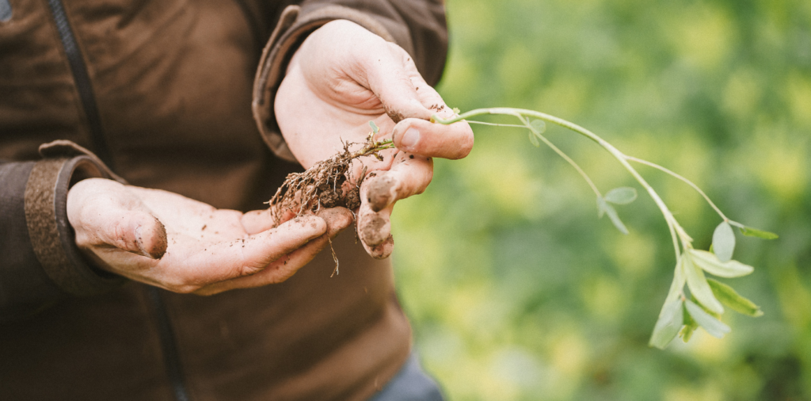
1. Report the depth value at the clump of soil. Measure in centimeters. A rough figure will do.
46 cm
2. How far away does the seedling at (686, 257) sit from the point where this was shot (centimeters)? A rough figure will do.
40 cm
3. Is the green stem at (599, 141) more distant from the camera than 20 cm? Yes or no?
yes
